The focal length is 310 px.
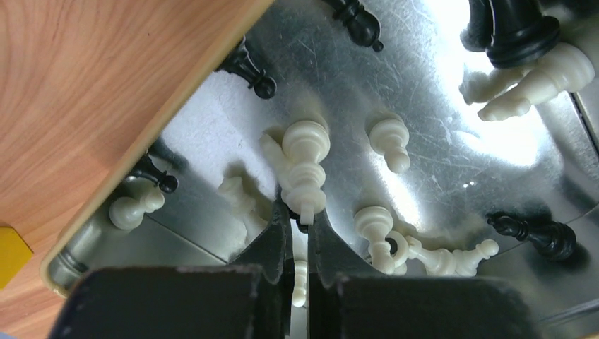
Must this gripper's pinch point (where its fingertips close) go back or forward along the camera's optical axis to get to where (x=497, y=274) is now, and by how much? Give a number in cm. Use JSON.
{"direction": "forward", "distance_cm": 2.2}

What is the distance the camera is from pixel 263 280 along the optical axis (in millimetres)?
35

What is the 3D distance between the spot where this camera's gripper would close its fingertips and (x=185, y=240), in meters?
0.072

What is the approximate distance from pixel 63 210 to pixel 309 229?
0.476 ft

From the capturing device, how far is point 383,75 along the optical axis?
0.381ft

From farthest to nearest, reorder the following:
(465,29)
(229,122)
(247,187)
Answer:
(247,187) → (229,122) → (465,29)

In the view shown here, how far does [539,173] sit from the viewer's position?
142 mm

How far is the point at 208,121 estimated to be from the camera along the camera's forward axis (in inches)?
5.08

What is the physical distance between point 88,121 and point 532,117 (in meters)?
0.189

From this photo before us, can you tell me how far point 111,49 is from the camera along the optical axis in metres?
0.114

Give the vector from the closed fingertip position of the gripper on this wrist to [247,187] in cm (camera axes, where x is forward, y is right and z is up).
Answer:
(0.2, -2.7, 1.0)

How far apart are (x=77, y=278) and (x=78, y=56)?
3.37 inches

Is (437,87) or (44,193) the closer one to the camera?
(437,87)

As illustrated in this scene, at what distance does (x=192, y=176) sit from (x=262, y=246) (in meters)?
0.074

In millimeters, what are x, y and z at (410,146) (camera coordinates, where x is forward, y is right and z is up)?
(134, 46, 12)

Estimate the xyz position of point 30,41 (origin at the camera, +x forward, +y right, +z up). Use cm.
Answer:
(11.3, -10.2, 4.9)

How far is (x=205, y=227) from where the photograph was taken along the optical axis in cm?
16.7

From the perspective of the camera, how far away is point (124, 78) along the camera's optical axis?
121 millimetres

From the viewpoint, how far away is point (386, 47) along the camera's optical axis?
11.0 centimetres

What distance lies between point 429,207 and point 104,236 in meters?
0.154

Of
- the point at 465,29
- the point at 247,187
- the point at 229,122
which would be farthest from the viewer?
the point at 247,187

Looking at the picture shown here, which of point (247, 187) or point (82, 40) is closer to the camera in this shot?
point (82, 40)

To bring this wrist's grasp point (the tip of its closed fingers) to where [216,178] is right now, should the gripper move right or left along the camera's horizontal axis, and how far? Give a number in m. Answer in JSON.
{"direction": "left", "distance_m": 0.042}

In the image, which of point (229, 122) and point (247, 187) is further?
point (247, 187)

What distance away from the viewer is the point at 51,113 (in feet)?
0.427

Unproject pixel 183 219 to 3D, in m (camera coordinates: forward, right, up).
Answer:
(0.163, -0.065, -0.025)
